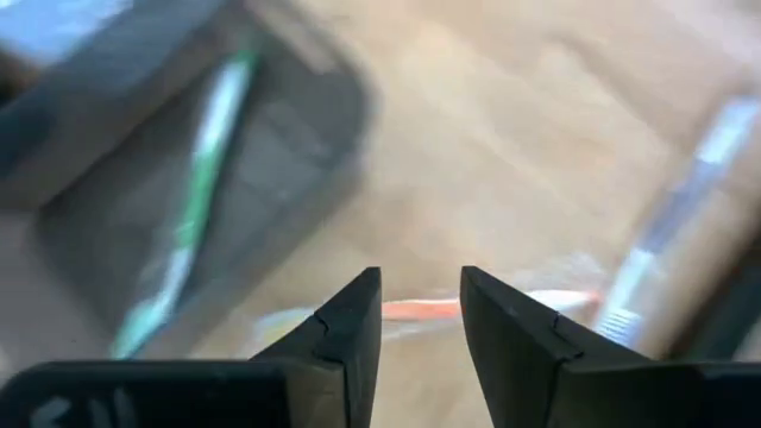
The toothbrush @ <616, 322> lies at roughly two hundred two millimetres from the camera.
The alignment correction needed for the toothbrush @ <616, 322> in the tool frame is one hundred fourteen millimetres right and sixty-nine millimetres down.
